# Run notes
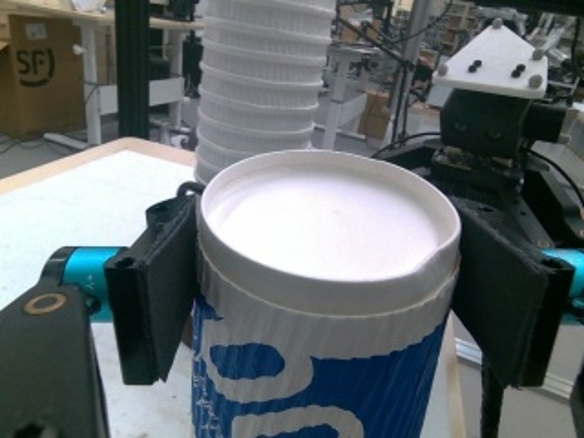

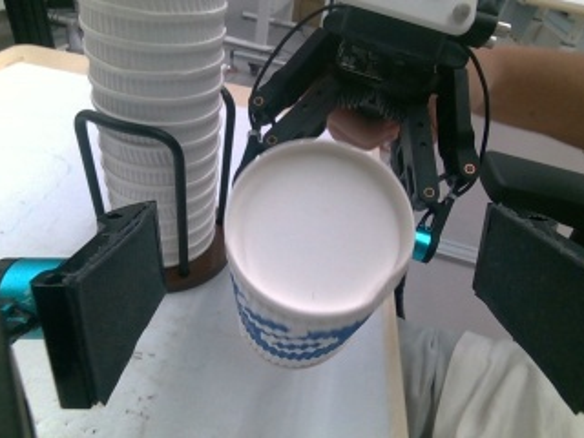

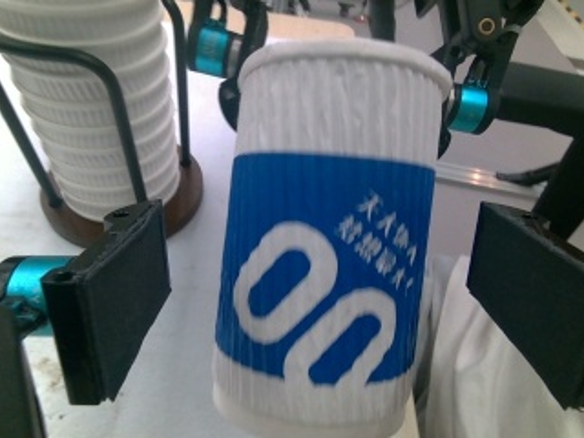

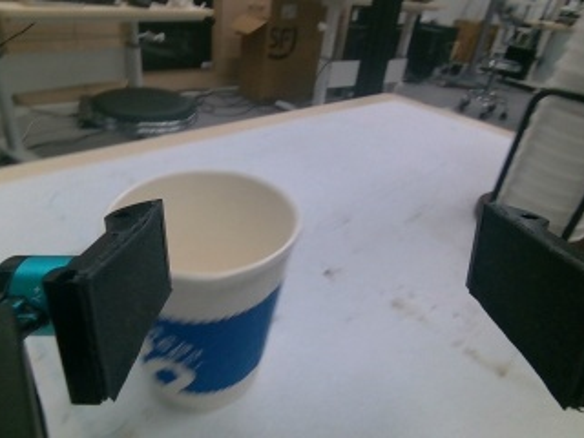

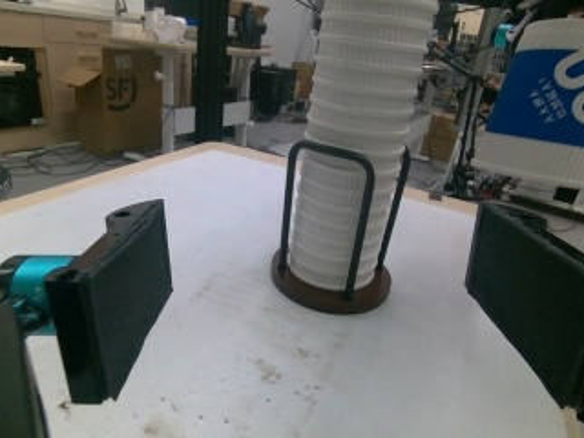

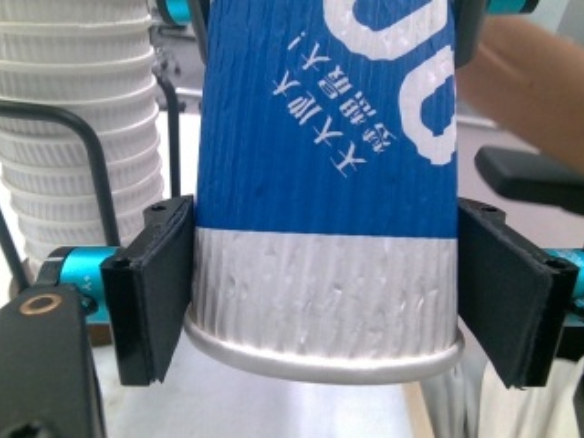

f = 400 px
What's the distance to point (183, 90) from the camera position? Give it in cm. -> Depth: 281.0 cm.
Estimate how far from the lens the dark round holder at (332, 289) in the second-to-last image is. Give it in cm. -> Estimated at 32.2 cm.
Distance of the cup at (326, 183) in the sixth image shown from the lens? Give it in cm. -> Depth: 7.5 cm.
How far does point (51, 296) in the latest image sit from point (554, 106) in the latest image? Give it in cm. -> Estimated: 30.7 cm.
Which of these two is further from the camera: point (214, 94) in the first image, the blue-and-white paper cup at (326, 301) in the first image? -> That would be point (214, 94) in the first image.
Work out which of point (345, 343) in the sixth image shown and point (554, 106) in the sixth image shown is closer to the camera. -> point (345, 343) in the sixth image shown
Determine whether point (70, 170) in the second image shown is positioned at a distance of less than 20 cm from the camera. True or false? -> False
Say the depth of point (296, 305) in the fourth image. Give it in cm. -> I'd say 25.2 cm.
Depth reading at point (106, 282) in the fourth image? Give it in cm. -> Depth: 6.7 cm.
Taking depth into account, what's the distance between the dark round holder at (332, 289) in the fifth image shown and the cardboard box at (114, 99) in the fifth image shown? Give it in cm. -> Approximately 244.4 cm.
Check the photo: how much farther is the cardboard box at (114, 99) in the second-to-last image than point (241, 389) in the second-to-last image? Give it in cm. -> 211.9 cm.
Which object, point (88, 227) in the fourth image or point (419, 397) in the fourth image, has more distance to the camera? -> Point (88, 227) in the fourth image is the farther one.
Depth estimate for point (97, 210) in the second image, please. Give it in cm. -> Close to 27.3 cm.
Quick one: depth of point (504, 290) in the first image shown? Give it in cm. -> 8.0 cm or so.
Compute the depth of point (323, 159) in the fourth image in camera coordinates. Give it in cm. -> Point (323, 159) in the fourth image sits about 45.5 cm away.
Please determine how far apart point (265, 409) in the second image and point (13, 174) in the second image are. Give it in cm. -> Best guess: 31.5 cm.
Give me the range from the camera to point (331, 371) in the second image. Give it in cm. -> Roughly 26.3 cm.
